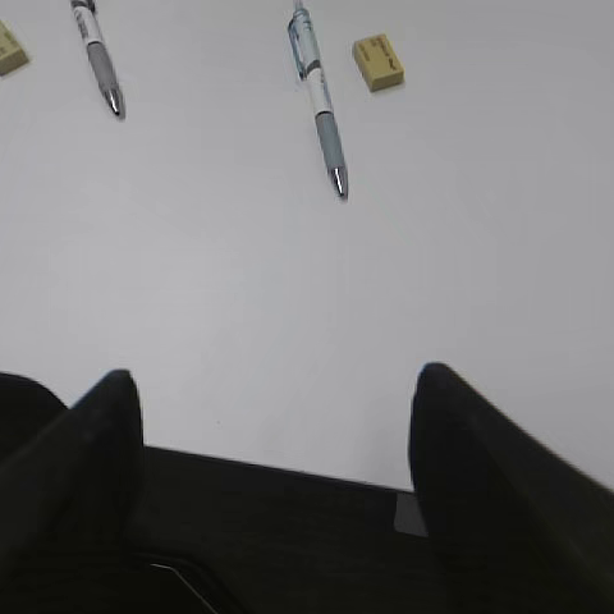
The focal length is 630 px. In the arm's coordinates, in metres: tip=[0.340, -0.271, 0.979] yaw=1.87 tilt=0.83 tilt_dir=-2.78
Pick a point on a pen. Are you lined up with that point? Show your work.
Pen: pixel (301, 31)
Spot straight below the gripper: (308, 530)
Error right in the image ~ 0.009 m
Error up in the image ~ 0.277 m
Image right, in the arm's axes = (cos(yaw), sin(yaw)) = (cos(1.87), sin(1.87)) = (-0.295, 0.956)
Image up, in the arm's axes = (-sin(yaw), cos(yaw)) = (-0.956, -0.295)
Move = error right * image right + error up * image up = 0.009 * (-0.295, 0.956) + 0.277 * (-0.956, -0.295) = (-0.267, -0.073) m
Target = tip + move = (0.340, -0.271) + (-0.267, -0.073) = (0.073, -0.344) m
Length of the move = sqrt((-0.267)**2 + (-0.073)**2) = 0.277 m
Lined up (within 0.02 m)? 0.277 >= 0.02, so no
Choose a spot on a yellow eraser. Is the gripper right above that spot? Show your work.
Yellow eraser: pixel (375, 56)
Spot straight below the gripper: (308, 530)
Error right in the image ~ 0.053 m
Error up in the image ~ 0.251 m
Image right, in the arm's axes = (cos(yaw), sin(yaw)) = (cos(1.87), sin(1.87)) = (-0.295, 0.956)
Image up, in the arm's axes = (-sin(yaw), cos(yaw)) = (-0.956, -0.295)
Move = error right * image right + error up * image up = 0.053 * (-0.295, 0.956) + 0.251 * (-0.956, -0.295) = (-0.256, -0.023) m
Target = tip + move = (0.340, -0.271) + (-0.256, -0.023) = (0.084, -0.294) m
Length of the move = sqrt((-0.256)**2 + (-0.023)**2) = 0.257 m
Lined up (within 0.02 m)? 0.257 >= 0.02, so no
